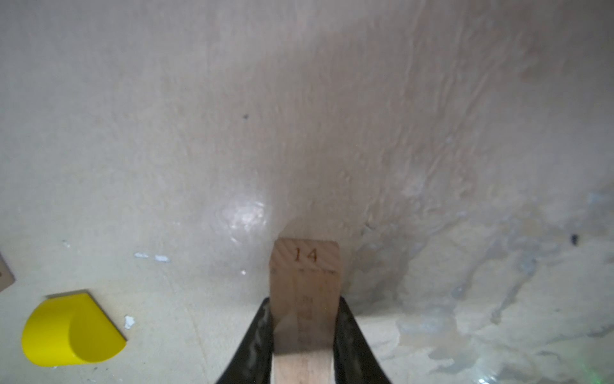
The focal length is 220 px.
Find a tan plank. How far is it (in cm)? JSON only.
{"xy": [305, 261], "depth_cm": 7.5}
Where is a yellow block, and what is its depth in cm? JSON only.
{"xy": [71, 335], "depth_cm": 9.9}
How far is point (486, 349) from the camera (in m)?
0.098
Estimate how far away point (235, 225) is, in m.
0.085
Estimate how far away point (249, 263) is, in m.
0.092
